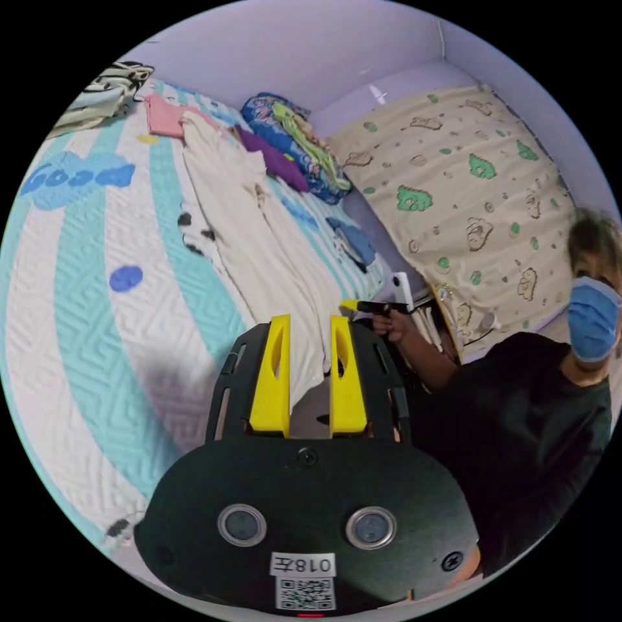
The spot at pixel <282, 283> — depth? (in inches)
roughly 14.3 in

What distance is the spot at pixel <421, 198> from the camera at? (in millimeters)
roughly 1096 mm

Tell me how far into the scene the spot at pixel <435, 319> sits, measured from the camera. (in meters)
roughly 1.063 m

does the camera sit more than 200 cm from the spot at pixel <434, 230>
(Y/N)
N

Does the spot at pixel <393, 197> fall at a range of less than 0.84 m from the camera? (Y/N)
N

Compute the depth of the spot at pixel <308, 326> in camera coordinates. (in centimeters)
roughly 38.9 cm

